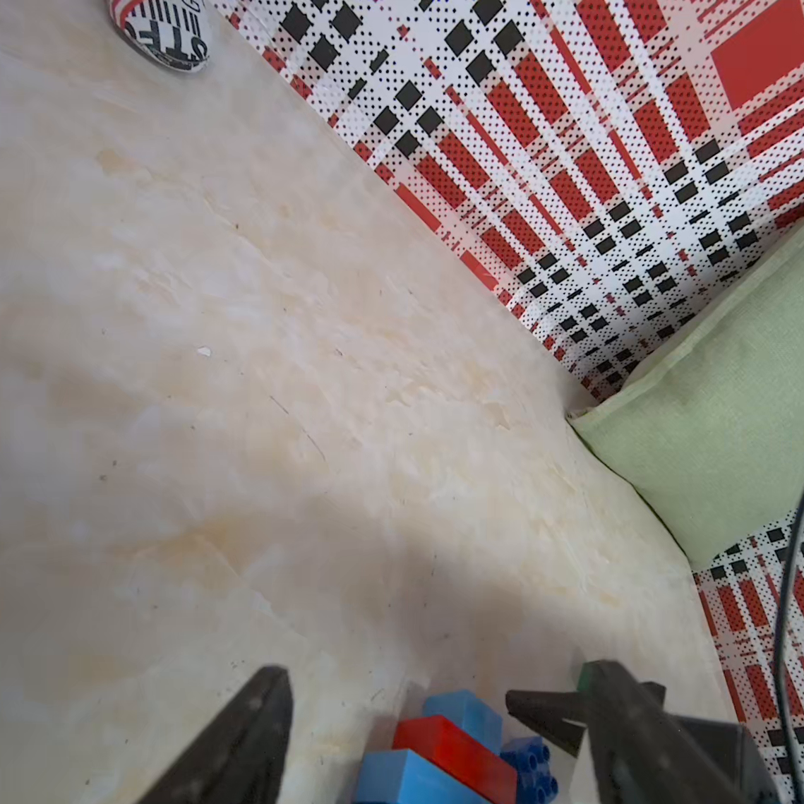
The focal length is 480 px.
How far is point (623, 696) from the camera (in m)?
0.082
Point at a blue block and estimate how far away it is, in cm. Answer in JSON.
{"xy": [461, 707], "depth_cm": 25.1}
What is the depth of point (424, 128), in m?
0.502
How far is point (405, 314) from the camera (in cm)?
42.8
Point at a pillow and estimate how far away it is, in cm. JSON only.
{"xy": [720, 421], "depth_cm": 58.1}
